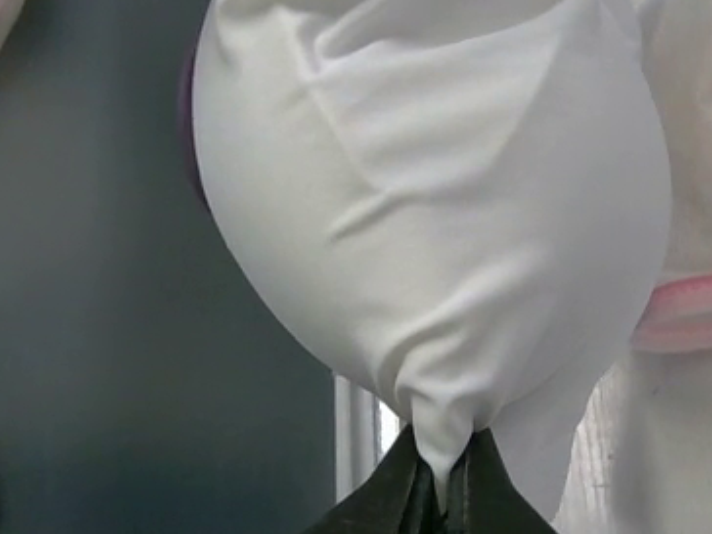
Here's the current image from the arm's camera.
The depth of the bra at (423, 143) is 124 millimetres.
The depth of pixel (286, 69) is 134 millimetres.
The depth of pixel (26, 333) is 614 millimetres.
